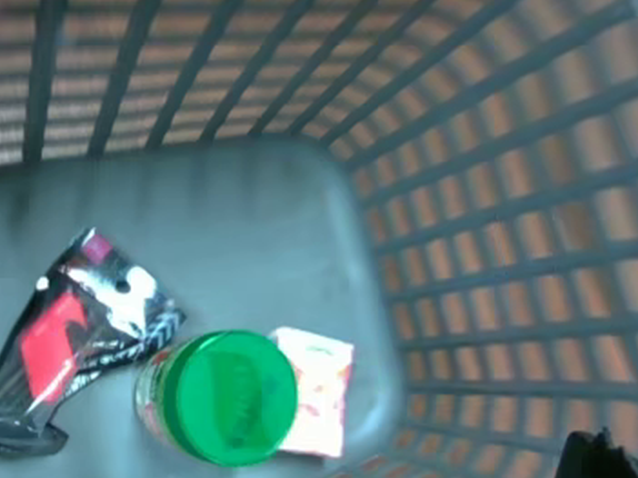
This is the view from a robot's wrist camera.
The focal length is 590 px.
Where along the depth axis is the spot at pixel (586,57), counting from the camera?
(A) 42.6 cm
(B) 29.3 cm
(B) 29.3 cm

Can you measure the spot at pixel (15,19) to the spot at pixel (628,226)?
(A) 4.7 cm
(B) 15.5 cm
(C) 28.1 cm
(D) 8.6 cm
(C) 28.1 cm

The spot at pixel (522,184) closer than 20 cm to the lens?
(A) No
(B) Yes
(A) No

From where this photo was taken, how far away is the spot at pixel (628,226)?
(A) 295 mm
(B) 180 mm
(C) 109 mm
(A) 295 mm

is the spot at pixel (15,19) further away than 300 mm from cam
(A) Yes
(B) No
(B) No

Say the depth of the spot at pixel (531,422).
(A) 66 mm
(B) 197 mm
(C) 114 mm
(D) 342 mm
(D) 342 mm

